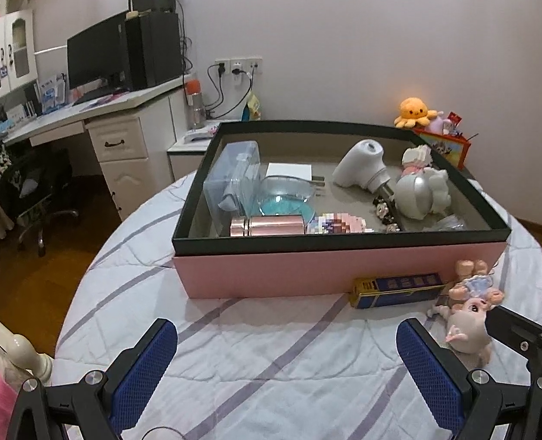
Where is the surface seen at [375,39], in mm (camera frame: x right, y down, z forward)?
(474, -877, 977)

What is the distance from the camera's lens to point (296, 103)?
1264 mm

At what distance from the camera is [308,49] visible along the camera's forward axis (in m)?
1.082

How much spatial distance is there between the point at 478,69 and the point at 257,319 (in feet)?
5.120

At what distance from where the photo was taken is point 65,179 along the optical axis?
1.296m

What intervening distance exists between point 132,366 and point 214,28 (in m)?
1.452

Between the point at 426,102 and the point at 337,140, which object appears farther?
the point at 426,102

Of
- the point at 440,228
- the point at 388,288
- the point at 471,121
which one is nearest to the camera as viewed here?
the point at 388,288

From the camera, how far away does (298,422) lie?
4.64 inches

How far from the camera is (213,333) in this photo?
0.167 meters

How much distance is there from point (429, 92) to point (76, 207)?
2322mm

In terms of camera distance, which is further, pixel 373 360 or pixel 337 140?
pixel 337 140

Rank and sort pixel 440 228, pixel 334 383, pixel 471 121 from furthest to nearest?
1. pixel 471 121
2. pixel 440 228
3. pixel 334 383

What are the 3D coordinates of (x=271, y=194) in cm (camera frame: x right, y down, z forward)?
(0.1, -2.7, 27.7)

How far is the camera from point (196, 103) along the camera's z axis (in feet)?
4.031

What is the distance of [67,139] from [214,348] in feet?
7.283

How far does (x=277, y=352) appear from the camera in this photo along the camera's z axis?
0.512 ft

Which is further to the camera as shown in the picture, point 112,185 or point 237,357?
point 112,185

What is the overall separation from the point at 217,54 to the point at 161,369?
143.0 cm

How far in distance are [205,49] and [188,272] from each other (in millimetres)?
1372

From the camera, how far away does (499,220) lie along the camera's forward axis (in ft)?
0.589

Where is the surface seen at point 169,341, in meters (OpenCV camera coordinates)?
(-0.042, 0.049, 0.095)

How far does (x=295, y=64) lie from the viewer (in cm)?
114.1
